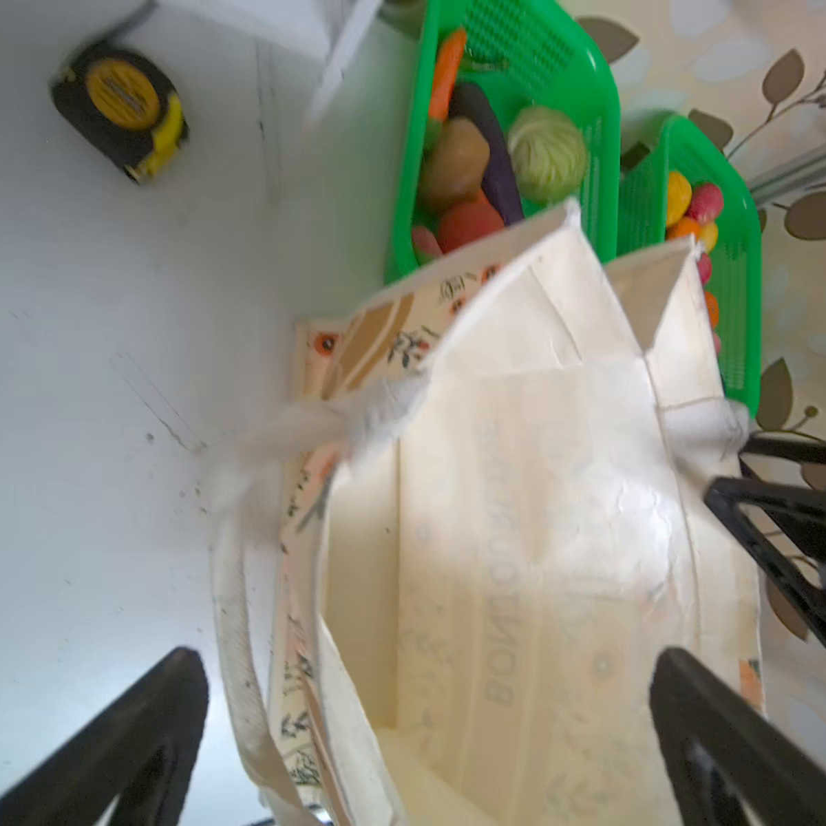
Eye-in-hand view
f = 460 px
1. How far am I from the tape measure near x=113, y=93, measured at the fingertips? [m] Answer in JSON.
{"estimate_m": 0.403}
